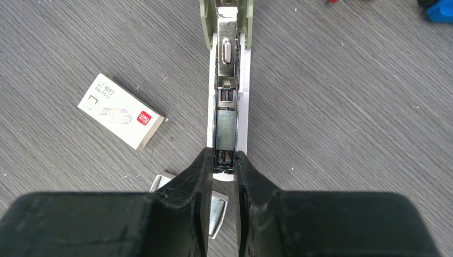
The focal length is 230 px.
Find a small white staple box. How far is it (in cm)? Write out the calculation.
Pixel: (109, 104)
Opposite edges: (108, 129), (132, 95)
Size in pixels = sqrt((132 - 108)^2 + (129 - 95)^2) = 42 px
True size ≈ 3.0 cm
Distance from the camera = focal length * true size / size in pixels = 230 * 3.0 / 42 = 16.4 cm
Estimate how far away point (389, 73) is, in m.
0.174
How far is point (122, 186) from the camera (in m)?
0.183
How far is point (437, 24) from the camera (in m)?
0.173
